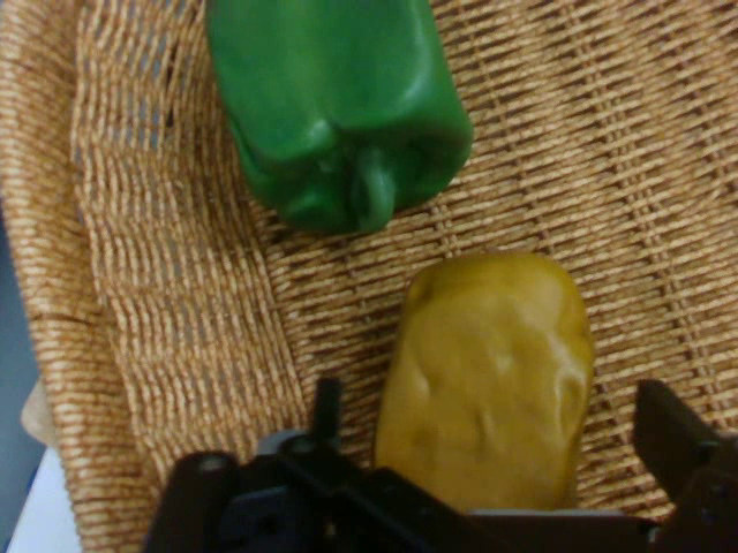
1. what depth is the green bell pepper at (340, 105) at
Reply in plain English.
Roughly 17.6 centimeters.
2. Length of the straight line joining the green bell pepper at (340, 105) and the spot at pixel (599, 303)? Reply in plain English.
It's about 10.5 centimeters.
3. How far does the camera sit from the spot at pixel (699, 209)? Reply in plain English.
Somewhere near 22.0 centimeters.
